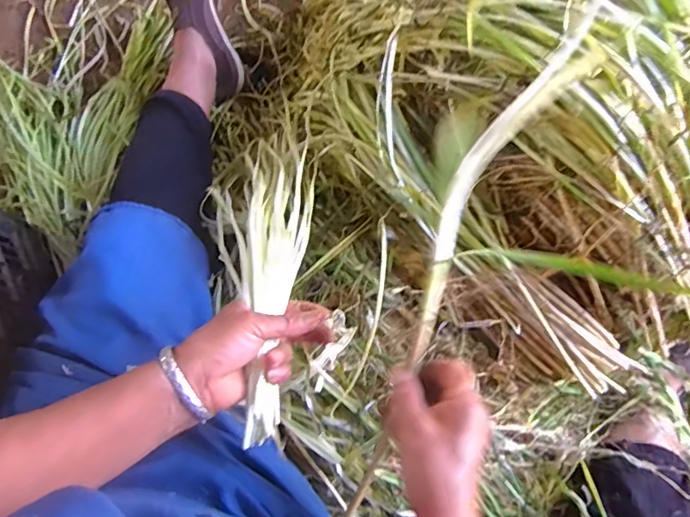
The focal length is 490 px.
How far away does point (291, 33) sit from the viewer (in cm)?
85.8

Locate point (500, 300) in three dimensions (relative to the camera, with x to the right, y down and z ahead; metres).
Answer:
(0.179, 0.048, 0.566)

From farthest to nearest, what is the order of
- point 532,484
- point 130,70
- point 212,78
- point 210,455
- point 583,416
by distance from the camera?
point 130,70
point 212,78
point 583,416
point 532,484
point 210,455

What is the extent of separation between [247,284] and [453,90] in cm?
32.1

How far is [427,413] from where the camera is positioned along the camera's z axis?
1.178 ft

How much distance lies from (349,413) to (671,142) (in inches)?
17.07

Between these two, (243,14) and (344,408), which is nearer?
(344,408)

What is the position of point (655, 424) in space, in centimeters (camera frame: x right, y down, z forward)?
(37.0, 19.8, 58.6)

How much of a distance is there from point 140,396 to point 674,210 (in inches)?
21.20

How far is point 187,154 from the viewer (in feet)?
2.391

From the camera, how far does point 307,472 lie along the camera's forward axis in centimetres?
50.8

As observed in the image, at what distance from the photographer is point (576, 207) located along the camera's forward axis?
524 mm

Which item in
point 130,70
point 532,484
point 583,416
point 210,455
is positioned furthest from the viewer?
point 130,70

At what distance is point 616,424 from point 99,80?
37.48 inches

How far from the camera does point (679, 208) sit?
508 mm

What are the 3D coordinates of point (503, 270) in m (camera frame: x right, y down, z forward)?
(0.173, 0.014, 0.534)

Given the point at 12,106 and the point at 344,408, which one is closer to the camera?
the point at 344,408

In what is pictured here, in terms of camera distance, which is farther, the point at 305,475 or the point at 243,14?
the point at 243,14

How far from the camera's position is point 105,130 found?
2.683ft

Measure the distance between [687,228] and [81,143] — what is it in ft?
2.866

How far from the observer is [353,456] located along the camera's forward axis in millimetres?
497

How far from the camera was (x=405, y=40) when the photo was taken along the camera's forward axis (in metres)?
0.587

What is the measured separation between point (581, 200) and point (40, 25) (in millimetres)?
972
